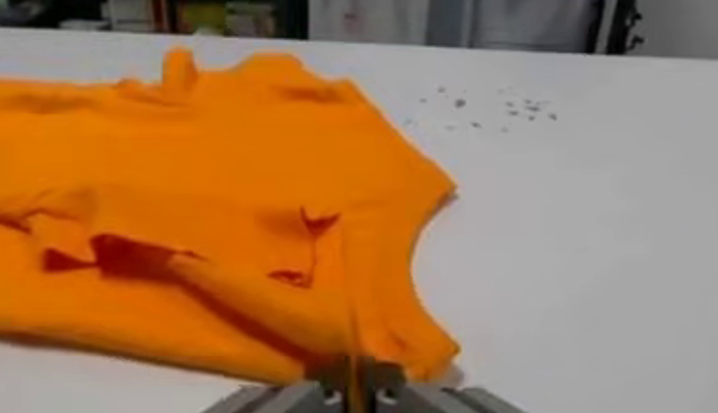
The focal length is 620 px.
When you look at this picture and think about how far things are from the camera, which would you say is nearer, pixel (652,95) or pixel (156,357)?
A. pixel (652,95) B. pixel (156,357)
B. pixel (156,357)
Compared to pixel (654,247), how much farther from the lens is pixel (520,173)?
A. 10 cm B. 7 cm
B. 7 cm
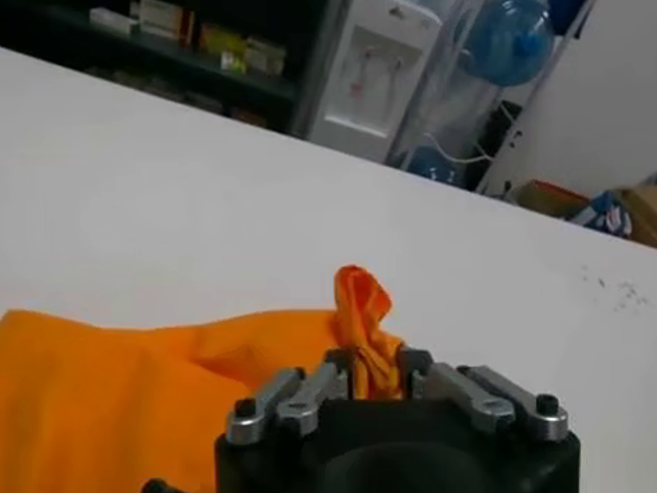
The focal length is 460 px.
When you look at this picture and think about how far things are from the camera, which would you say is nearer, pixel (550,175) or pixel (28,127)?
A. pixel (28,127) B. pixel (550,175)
A. pixel (28,127)
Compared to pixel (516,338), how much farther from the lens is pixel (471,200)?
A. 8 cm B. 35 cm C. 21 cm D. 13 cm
C. 21 cm
